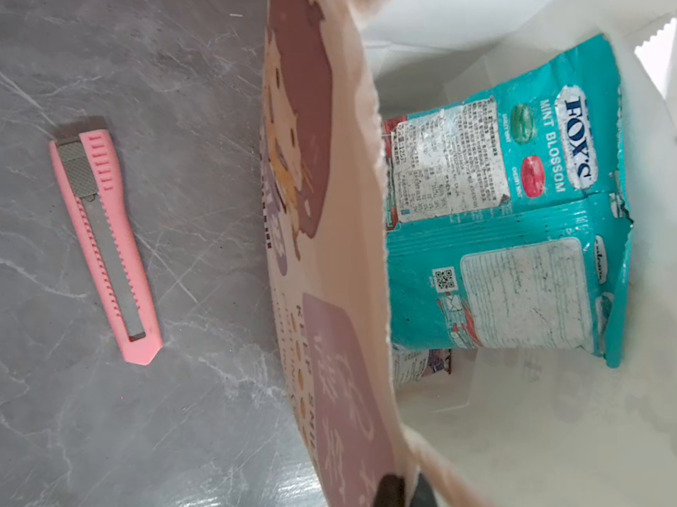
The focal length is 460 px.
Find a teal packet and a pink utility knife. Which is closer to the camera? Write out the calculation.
Teal packet: pixel (506, 208), depth ≈ 21.5 cm
Pink utility knife: pixel (85, 160), depth ≈ 29.0 cm
Depths: 21.5 < 29.0
Closer: teal packet
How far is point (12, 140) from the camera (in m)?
0.289
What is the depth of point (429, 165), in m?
0.225
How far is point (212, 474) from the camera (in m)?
0.321
